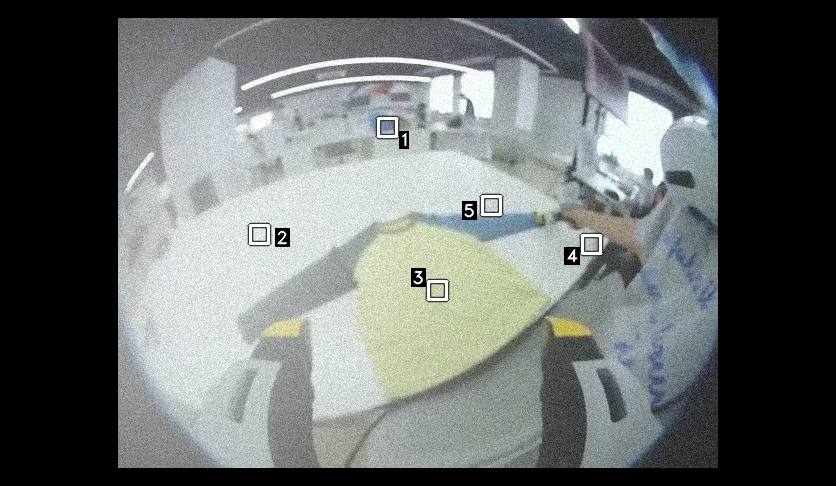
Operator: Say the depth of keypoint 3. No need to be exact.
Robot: Around 39 centimetres
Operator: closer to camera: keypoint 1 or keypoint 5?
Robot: Keypoint 5
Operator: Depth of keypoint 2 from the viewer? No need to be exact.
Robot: Around 52 centimetres
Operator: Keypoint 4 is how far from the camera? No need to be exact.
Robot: Around 53 centimetres
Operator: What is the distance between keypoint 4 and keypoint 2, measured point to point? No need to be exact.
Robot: Around 118 centimetres
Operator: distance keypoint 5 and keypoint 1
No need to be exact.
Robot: Around 224 centimetres
